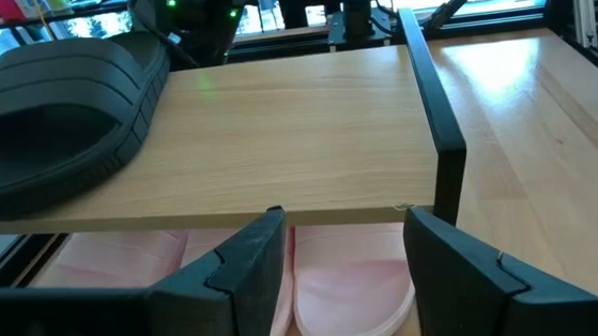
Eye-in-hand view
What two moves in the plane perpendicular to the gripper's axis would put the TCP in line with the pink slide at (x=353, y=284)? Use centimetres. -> Right: 1.8cm, down: 12.0cm.
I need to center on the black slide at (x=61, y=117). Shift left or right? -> Left.
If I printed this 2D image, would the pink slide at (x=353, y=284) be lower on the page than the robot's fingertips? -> Yes.
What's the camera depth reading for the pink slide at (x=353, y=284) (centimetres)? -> 26.6cm.
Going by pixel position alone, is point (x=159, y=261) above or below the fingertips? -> Below.
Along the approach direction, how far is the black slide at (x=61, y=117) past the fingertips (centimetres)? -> 12.6cm.
